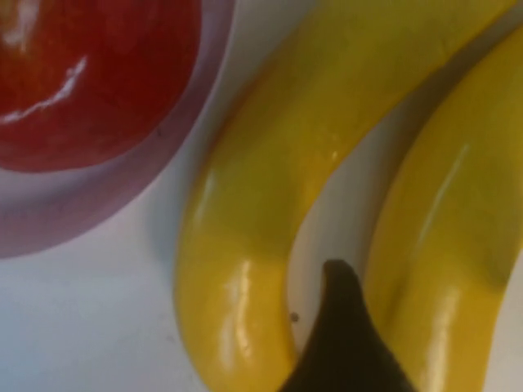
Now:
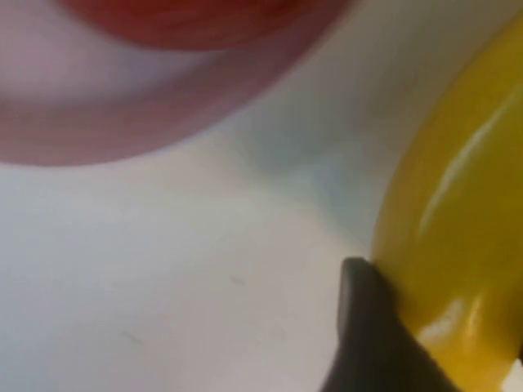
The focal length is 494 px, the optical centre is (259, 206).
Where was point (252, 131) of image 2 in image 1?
[164, 205]
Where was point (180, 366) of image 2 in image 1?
out of view
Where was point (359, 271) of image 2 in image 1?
on the gripper
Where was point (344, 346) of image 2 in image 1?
on the gripper
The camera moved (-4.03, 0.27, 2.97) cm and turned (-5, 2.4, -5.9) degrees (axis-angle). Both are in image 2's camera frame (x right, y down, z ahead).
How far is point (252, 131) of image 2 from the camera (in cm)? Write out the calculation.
Match in image 1: (164, 205)
Lens distortion: small
With the camera's turn undone = (164, 205) rotated by (5, -2.4, 5.9) degrees = (145, 151)
Parallax in x = 145 - 252 = -107 px
Pixels from centre = 145 - 259 = -114 px
Depth = (focal length × move right - pixels from centre × move ahead) / parallax = (494 × (-4.03) - (-114) × 2.97) / (-107) = (-1990.82 - (-338.58)) / (-107) = -1652.24 / (-107) = 15.4 cm
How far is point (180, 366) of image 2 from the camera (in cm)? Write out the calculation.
Match in image 1: out of view, so can't triangulate
Depth by eye ≈ 18.1 cm
